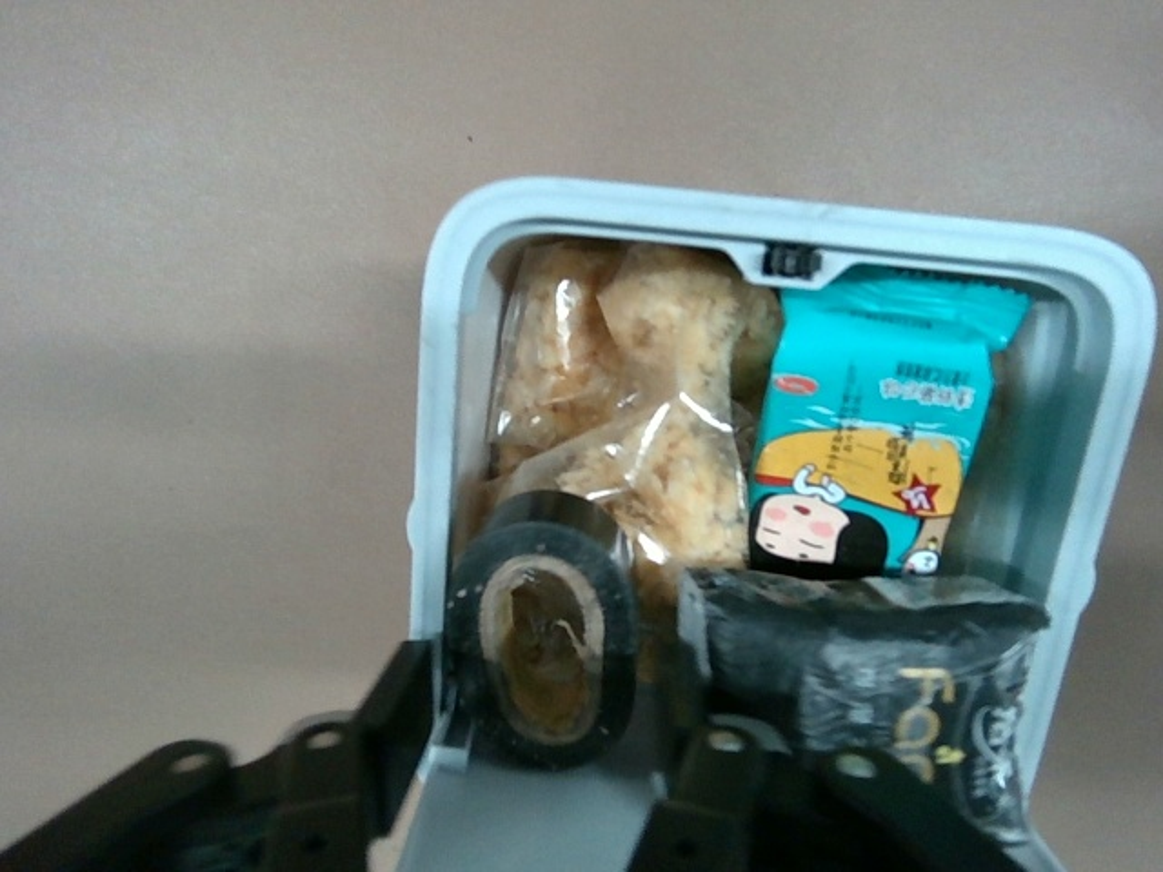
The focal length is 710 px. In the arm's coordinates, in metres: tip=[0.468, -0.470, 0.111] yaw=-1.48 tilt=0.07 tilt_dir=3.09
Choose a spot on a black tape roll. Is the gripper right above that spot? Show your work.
Black tape roll: pixel (542, 607)
Spot straight below the gripper: (543, 709)
Offset right in the image ≈ 0.002 m
Offset up in the image ≈ 0.029 m
Image right, in the arm's axes = (cos(yaw), sin(yaw)) = (cos(-1.48), sin(-1.48)) = (0.091, -0.996)
Image up, in the arm's axes = (-sin(yaw), cos(yaw)) = (0.996, 0.091)
Move = offset right × image right + offset up × image up = 0.002 × (0.091, -0.996) + 0.029 × (0.996, 0.091) = (0.029, 0.001) m
Goal = tip + move = (0.468, -0.470) + (0.029, 0.001) = (0.497, -0.469) m
Distance to move = √(0.029² + 0.001²) = 0.029 m
Lined up (within 0.02 m)? 0.029 ≥ 0.02, so no
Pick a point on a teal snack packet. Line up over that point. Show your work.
Teal snack packet: pixel (882, 367)
Spot straight below the gripper: (543, 709)
Offset right in the image ≈ 0.077 m
Offset up in the image ≈ 0.077 m
Image right, in the arm's axes = (cos(yaw), sin(yaw)) = (cos(-1.48), sin(-1.48)) = (0.091, -0.996)
Image up, in the arm's axes = (-sin(yaw), cos(yaw)) = (0.996, 0.091)
Move = offset right × image right + offset up × image up = 0.077 × (0.091, -0.996) + 0.077 × (0.996, 0.091) = (0.084, -0.070) m
Goal = tip + move = (0.468, -0.470) + (0.084, -0.070) = (0.552, -0.540) m
Distance to move = √(0.084² + (-0.070)²) = 0.109 m
Lined up already (within 0.02 m)? 0.109 ≥ 0.02, so no
